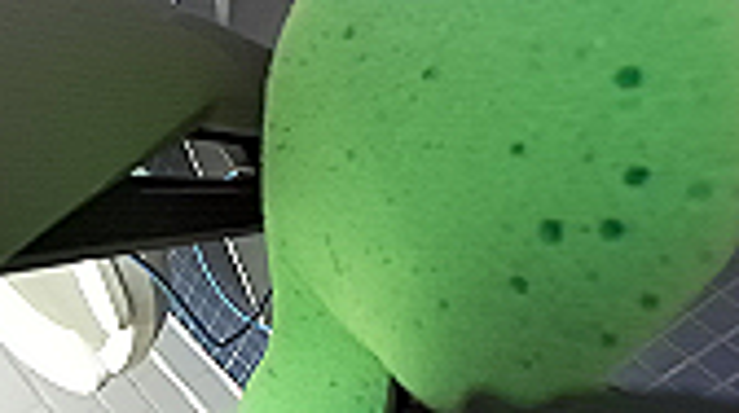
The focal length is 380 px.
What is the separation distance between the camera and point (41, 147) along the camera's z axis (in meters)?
0.08

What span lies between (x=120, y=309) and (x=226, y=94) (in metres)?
0.48

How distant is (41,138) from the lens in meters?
0.08

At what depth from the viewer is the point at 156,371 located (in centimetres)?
100.5

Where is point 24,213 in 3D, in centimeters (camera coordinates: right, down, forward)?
(-7.3, 0.1, 8.3)

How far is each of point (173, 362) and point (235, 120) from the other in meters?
1.10

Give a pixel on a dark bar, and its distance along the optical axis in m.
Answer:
[142,213], 0.116 m

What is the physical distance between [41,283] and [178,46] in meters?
0.72

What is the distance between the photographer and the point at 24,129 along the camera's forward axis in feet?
0.27

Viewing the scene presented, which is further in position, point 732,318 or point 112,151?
point 732,318

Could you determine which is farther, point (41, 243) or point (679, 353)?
point (679, 353)

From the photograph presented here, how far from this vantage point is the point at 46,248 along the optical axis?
9.4 centimetres

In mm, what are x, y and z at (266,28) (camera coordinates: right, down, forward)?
(-111, -217, 458)

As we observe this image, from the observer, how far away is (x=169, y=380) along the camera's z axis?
100.5cm

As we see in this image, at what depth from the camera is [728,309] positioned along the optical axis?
53.5 centimetres

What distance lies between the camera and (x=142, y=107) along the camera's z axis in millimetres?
102

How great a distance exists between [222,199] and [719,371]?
29.39 inches

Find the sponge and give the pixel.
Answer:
(494,186)

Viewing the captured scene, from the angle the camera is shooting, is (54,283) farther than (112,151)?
Yes
